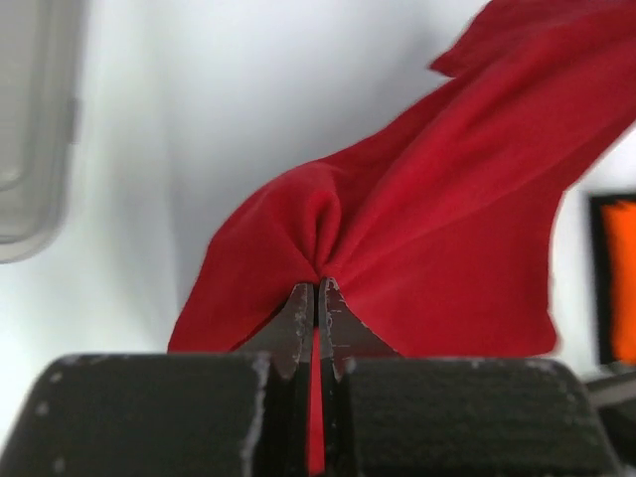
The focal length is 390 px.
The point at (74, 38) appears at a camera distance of 0.363 metres.
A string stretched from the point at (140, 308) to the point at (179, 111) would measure 0.197 metres.
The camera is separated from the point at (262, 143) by 0.412 metres.
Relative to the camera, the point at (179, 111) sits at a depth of 0.388 metres.
